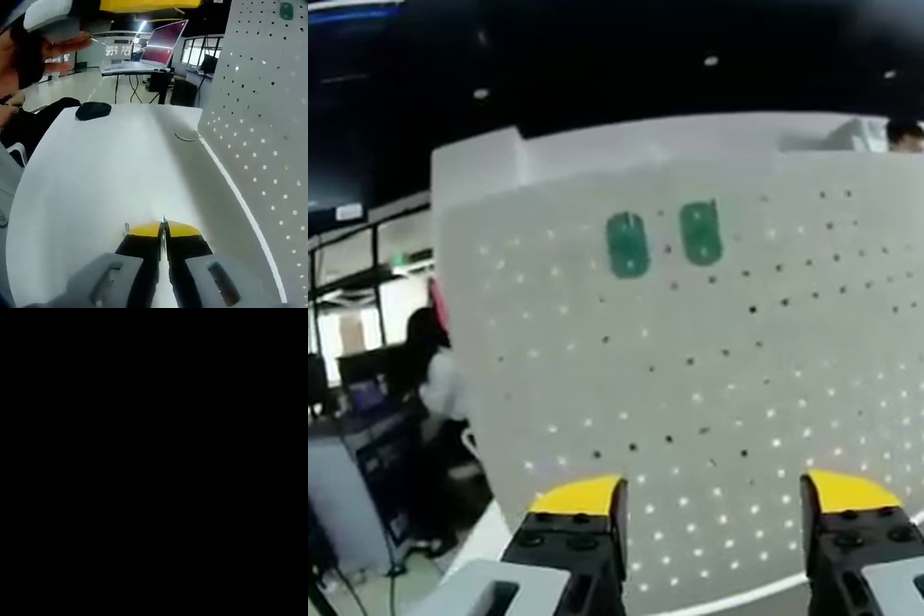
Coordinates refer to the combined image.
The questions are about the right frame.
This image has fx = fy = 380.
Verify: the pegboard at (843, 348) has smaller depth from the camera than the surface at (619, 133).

yes

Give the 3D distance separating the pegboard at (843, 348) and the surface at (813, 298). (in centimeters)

Around 4.8cm, point to point.

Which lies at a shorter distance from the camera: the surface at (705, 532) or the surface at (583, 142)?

The surface at (705, 532), by the look of it.

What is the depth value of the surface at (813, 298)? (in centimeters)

Depth: 24.9cm.

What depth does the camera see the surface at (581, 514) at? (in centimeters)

8.5cm.

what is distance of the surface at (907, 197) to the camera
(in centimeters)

Close to 24.8cm.

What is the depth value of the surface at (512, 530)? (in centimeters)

Close to 25.0cm.

